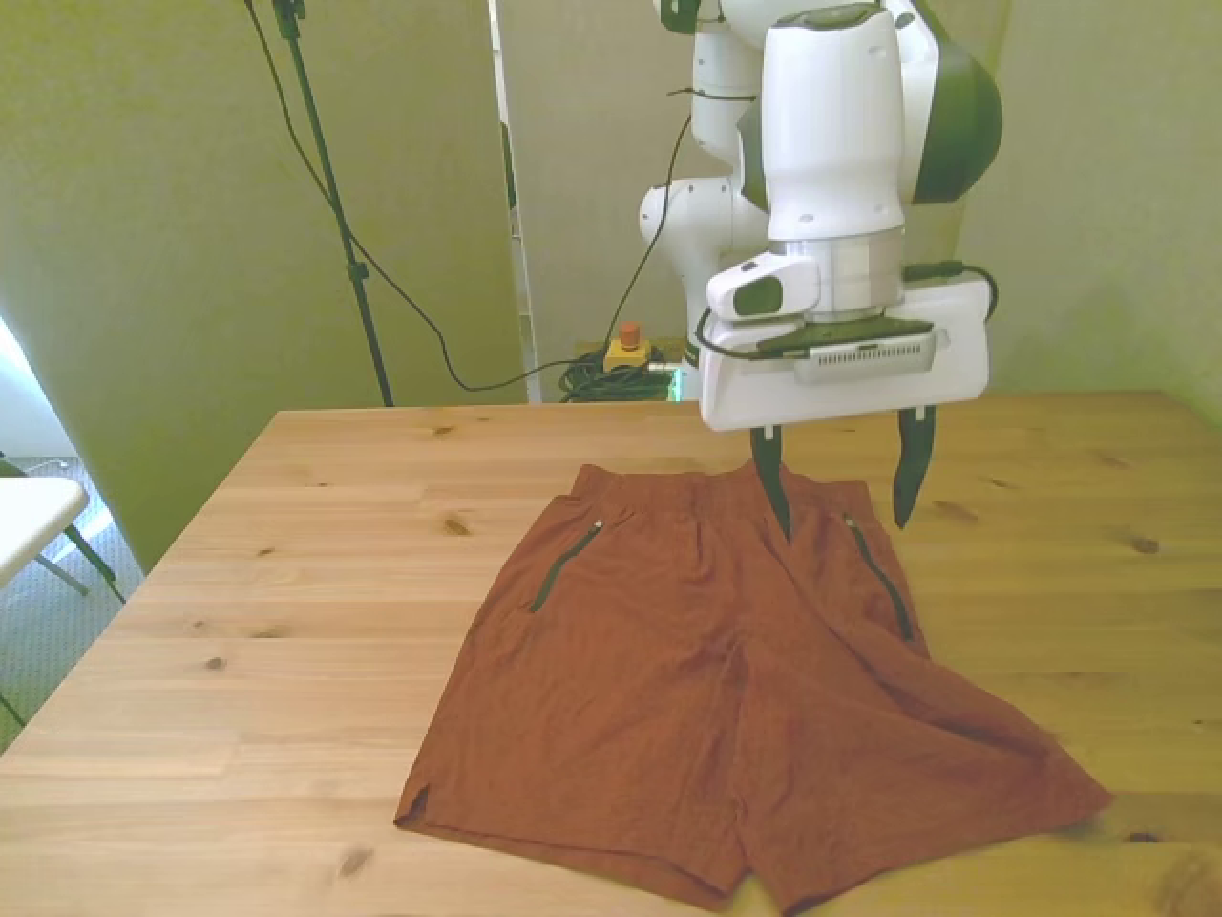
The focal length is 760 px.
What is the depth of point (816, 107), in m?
0.426
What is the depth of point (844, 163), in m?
0.434
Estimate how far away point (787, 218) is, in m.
0.463
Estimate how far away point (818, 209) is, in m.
0.449
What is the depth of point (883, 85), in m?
0.426
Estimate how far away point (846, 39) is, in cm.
41.6
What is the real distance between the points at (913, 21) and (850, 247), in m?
0.233
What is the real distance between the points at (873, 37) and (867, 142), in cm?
5.4
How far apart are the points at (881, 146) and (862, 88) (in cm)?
3.3
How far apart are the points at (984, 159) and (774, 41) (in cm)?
17.8
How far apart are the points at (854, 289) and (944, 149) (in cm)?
13.1
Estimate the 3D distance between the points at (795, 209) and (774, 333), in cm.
7.6
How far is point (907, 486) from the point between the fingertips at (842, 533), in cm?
6.0
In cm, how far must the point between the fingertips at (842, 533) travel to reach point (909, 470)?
6.9
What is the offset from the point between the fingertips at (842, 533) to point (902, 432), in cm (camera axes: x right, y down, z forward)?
2.9, -7.5, -4.2
